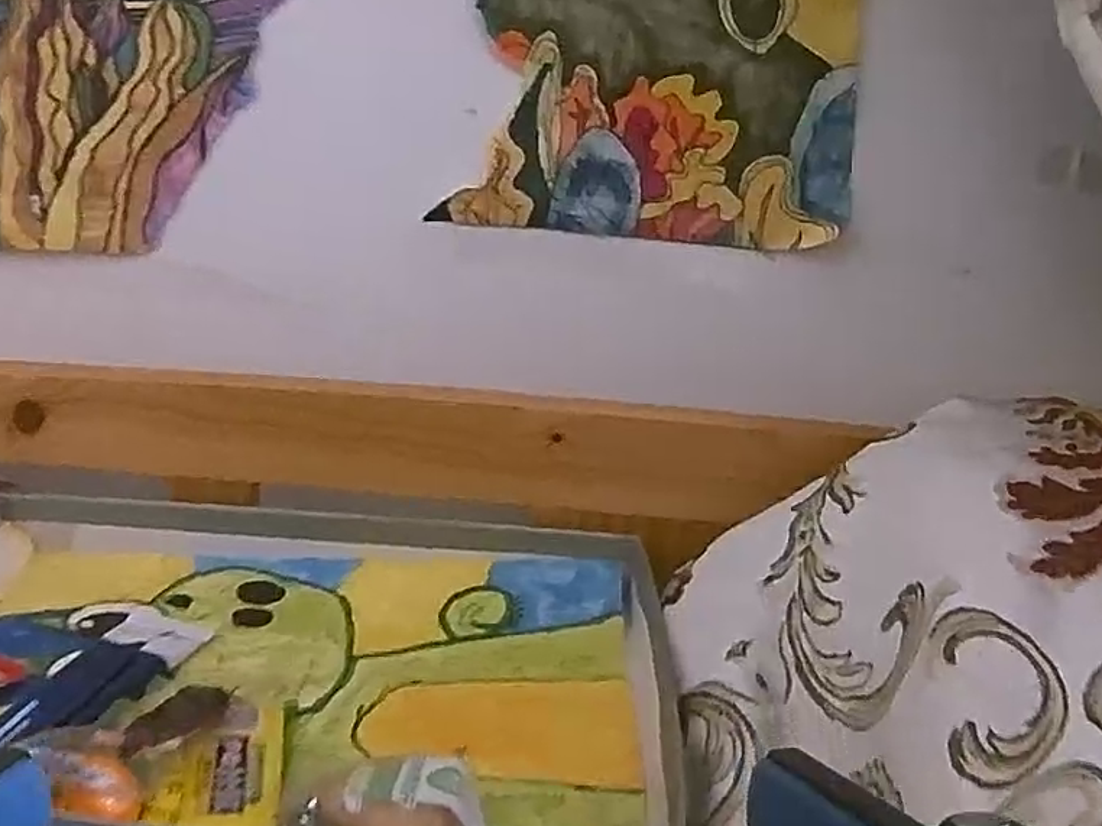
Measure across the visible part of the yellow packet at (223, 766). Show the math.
Actual size ≈ 4.5 cm
Edge pixels: (161, 760), (282, 773)
Size in the image = √((282 - 161)² + (773 - 760)²) = 122 px
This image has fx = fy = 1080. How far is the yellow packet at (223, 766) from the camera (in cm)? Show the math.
Distance from the camera = focal length × actual size / size in the image = 1080 × 4.5 / 122 = 39.8 cm
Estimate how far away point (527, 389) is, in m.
0.609
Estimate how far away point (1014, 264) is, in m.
0.556
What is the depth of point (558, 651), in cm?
49.4
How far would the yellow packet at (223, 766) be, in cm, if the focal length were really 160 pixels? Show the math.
Distance from the camera = focal length × actual size / size in the image = 160 × 4.5 / 122 = 5.9 cm
